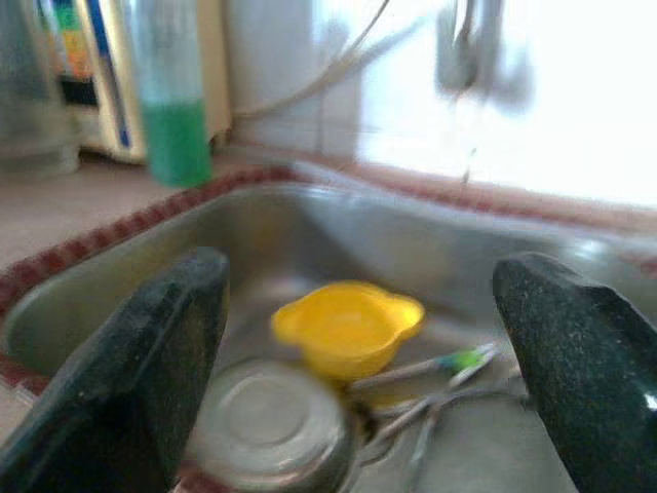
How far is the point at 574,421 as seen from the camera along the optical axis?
7.1 centimetres

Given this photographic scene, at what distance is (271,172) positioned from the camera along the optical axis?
0.456 metres

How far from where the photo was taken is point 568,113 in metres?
0.387

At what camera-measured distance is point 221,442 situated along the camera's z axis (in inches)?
12.18

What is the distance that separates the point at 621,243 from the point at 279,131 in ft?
1.254

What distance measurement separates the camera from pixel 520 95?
39.7 cm

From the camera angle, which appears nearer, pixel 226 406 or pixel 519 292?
pixel 519 292

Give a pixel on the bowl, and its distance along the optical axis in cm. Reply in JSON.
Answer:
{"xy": [347, 325], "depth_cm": 39.1}

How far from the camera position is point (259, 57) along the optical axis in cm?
50.2

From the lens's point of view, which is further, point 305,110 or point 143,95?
point 305,110

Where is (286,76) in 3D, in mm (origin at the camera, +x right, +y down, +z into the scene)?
(-48, -196, 496)

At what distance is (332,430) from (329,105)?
1.142ft

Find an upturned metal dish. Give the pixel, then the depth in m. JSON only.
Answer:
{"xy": [272, 435], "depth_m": 0.313}

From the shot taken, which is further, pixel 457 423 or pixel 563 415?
pixel 457 423

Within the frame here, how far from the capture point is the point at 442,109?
1.421ft

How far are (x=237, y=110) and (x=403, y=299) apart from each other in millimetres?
318

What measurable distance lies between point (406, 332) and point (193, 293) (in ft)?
1.071

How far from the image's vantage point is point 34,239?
30.1 centimetres

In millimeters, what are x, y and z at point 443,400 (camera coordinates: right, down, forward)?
(103, 140, 363)
